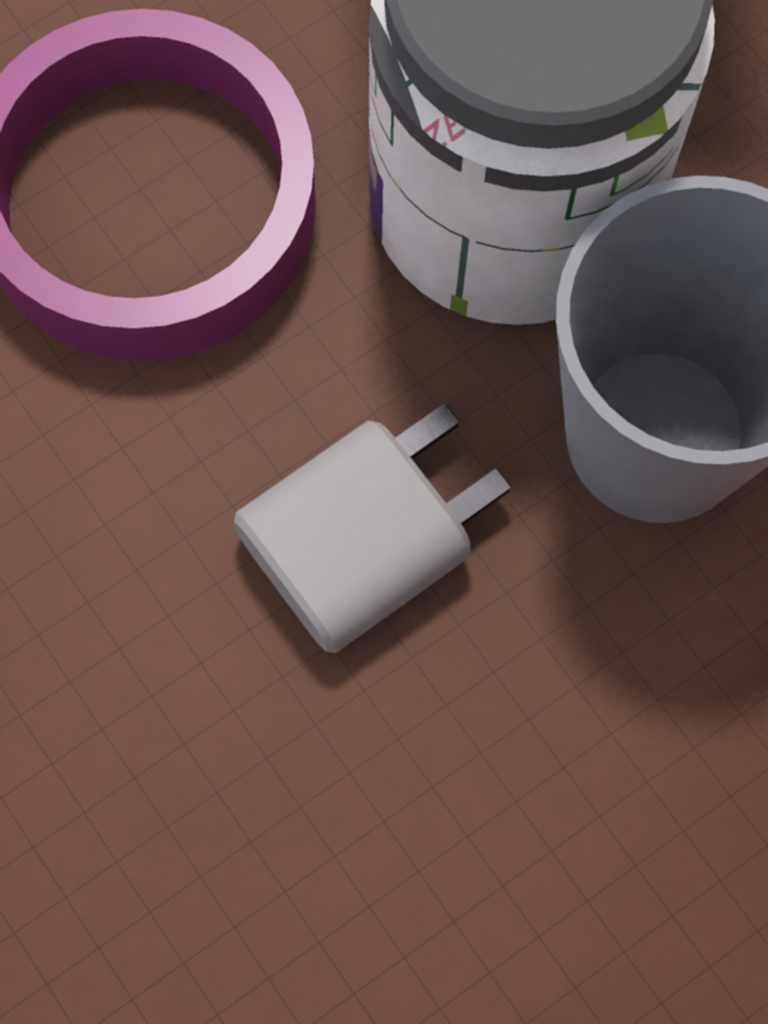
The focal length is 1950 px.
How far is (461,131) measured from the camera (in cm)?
43.5

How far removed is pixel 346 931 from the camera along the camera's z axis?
48.2cm

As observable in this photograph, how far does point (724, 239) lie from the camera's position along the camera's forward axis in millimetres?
467

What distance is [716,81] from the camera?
0.549m

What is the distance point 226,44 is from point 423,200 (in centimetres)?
8.9

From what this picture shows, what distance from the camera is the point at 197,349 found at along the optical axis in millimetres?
522

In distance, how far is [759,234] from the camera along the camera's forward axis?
46.0 cm

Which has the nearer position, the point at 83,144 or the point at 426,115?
the point at 426,115

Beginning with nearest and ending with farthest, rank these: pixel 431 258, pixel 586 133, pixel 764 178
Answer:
pixel 586 133 < pixel 431 258 < pixel 764 178

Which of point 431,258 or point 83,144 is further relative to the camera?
point 83,144

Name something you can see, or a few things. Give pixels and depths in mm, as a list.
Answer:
- cup (668, 347): 518 mm

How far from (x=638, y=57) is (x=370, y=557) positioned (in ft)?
0.458

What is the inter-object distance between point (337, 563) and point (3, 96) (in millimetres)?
156

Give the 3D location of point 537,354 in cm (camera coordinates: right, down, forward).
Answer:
(4.1, -4.2, 52.5)

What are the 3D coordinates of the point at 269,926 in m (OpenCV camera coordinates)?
(-0.028, 0.102, 0.482)

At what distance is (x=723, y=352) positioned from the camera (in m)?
0.508

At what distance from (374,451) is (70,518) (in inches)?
3.28

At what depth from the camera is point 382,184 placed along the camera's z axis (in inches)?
19.45
